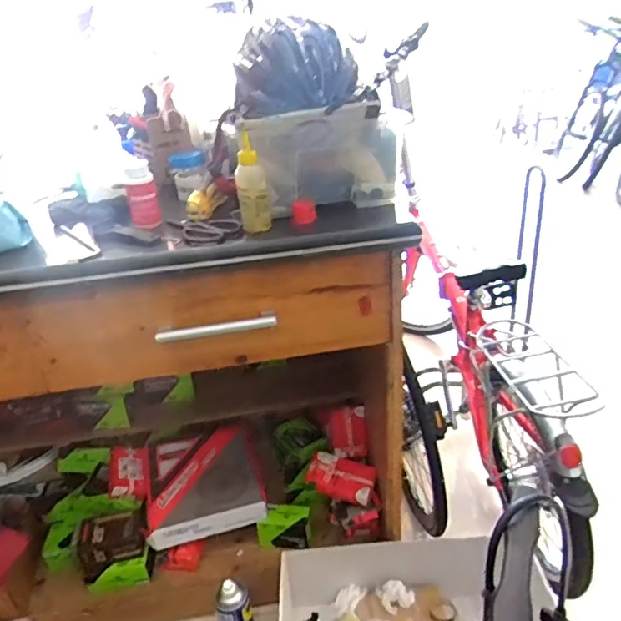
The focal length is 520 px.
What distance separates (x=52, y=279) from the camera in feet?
2.443

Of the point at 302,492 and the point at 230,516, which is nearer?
the point at 230,516

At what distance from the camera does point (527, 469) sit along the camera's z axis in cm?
116.2

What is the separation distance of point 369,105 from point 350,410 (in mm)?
693

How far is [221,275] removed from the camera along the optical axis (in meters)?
0.794

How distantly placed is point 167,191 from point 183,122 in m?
0.140

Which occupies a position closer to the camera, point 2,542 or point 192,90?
point 2,542

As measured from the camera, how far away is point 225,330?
0.808 m

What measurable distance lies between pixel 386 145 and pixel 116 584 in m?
1.014

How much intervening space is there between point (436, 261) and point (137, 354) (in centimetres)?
102.5

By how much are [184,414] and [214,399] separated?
0.263 feet

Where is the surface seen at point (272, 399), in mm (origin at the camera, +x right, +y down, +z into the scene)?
(-94, 219, 1289)

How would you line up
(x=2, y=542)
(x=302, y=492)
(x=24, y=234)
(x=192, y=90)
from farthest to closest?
(x=192, y=90), (x=302, y=492), (x=2, y=542), (x=24, y=234)

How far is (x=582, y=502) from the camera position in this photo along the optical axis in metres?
0.905

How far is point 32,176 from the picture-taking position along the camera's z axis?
112.4cm

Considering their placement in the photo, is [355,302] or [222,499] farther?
[222,499]

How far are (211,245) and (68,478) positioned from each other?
0.866 meters

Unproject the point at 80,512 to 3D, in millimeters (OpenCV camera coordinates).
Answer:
(-539, 475, 1227)

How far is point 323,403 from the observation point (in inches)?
49.86

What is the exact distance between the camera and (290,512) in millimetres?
1185

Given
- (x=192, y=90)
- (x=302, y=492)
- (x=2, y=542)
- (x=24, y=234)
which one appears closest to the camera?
(x=24, y=234)

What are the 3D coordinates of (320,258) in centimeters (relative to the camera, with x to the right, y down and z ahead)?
(1.5, -8.0, 79.9)

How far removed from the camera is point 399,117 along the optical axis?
81.4 centimetres
